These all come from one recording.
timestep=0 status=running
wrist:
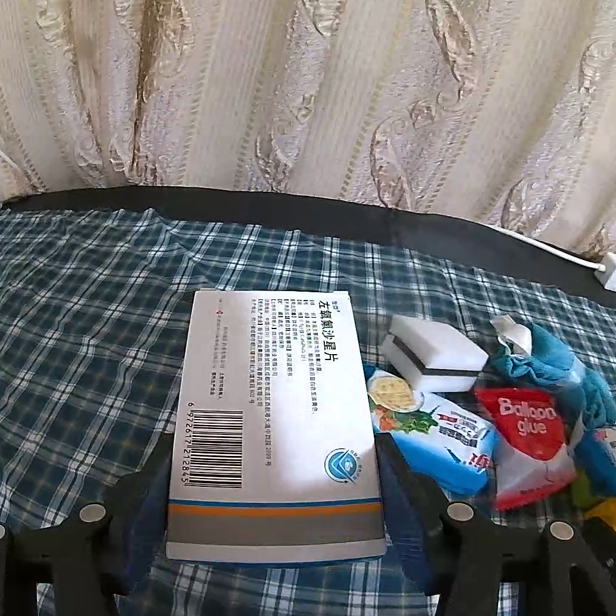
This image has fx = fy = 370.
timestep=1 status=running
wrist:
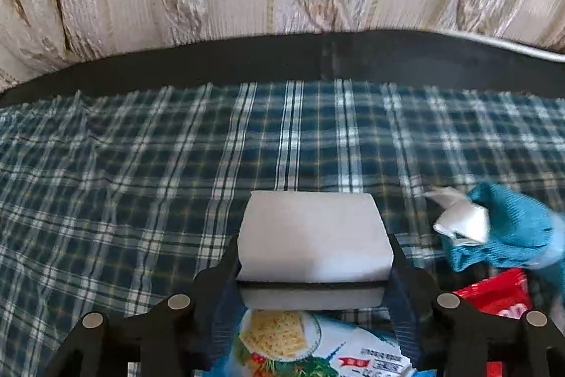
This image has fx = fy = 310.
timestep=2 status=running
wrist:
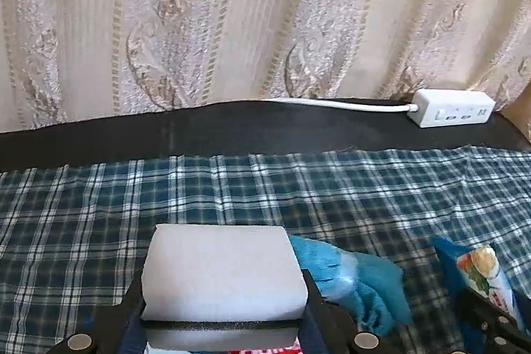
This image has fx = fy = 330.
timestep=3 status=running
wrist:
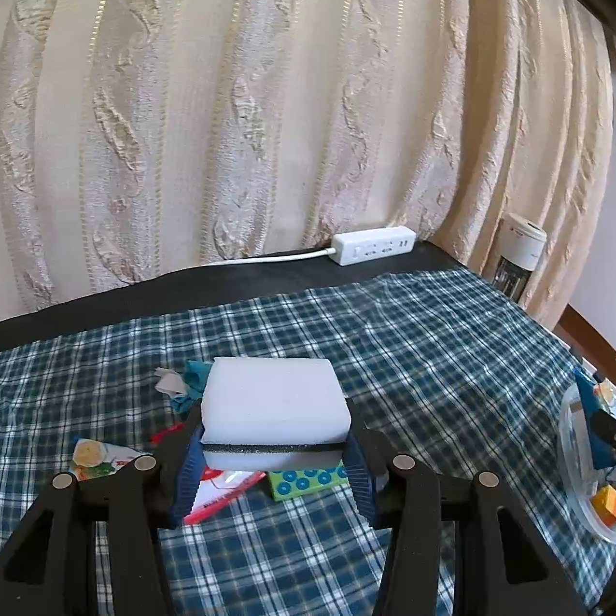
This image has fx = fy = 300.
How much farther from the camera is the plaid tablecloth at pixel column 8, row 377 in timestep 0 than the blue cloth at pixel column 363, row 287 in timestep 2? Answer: 28 mm
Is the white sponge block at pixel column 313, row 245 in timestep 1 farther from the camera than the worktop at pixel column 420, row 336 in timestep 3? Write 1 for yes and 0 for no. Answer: 0
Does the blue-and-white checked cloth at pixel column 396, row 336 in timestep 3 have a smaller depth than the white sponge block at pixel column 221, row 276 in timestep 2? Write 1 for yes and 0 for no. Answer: 0
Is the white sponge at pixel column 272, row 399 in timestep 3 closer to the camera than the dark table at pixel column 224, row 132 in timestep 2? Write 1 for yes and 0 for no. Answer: 1
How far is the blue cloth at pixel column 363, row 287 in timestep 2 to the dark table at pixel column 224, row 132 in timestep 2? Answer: About 222 mm
